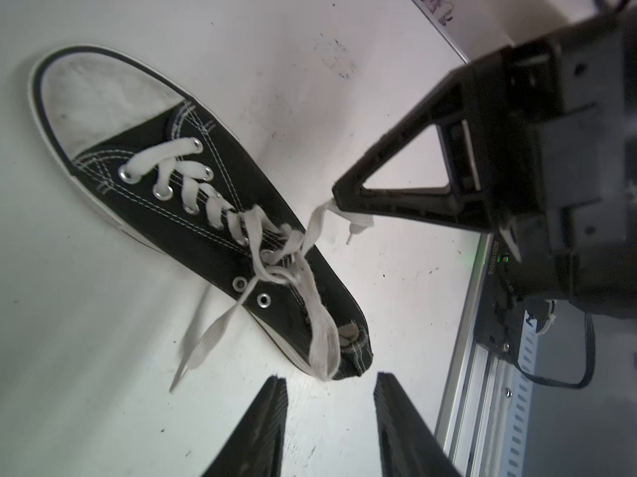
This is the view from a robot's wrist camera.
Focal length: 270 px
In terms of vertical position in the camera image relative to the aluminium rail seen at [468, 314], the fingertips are further down.
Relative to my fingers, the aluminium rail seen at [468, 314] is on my right.
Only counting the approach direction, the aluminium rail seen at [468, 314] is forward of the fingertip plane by 6.6 inches.
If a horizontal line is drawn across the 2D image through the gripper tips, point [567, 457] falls below it.
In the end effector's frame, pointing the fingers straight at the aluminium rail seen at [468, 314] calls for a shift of 6.0 inches to the right and 4.8 inches down.
